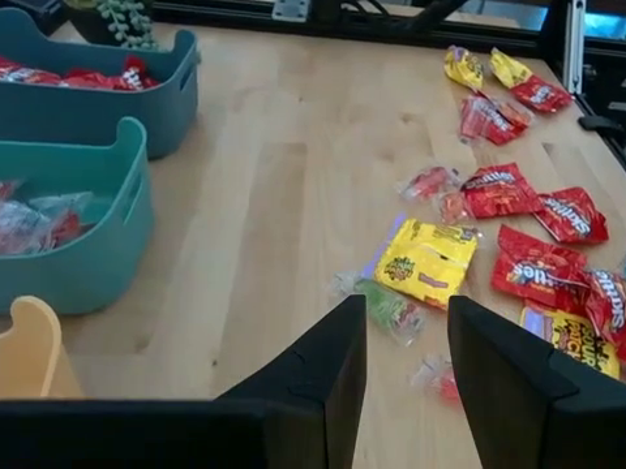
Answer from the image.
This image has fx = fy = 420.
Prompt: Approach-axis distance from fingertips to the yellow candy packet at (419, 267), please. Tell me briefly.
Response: About 21 cm, forward only.

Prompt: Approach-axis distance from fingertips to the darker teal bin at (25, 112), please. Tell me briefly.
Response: About 27 cm, forward only.

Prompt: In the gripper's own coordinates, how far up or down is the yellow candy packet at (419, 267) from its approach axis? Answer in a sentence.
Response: Move 8 cm down.

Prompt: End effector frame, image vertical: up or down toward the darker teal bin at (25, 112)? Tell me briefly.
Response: Up, in its own frame.

